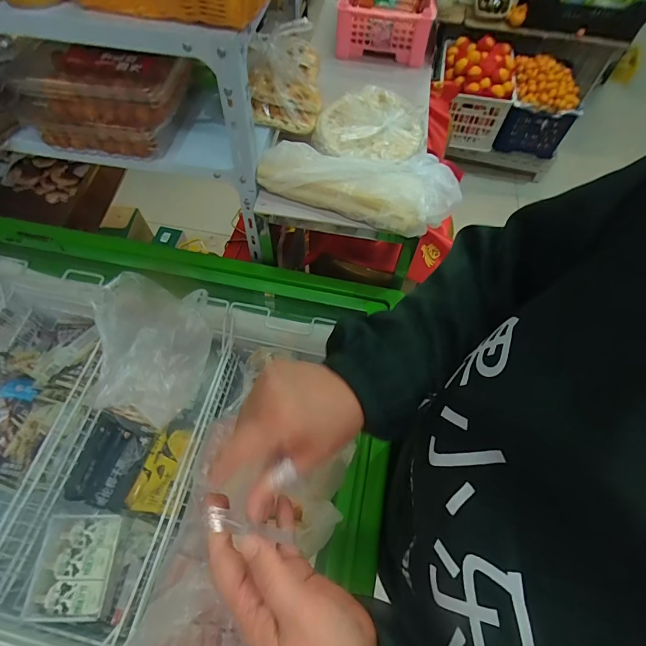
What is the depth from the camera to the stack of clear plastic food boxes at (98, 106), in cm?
60.0
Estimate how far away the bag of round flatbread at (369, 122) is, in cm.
69.2
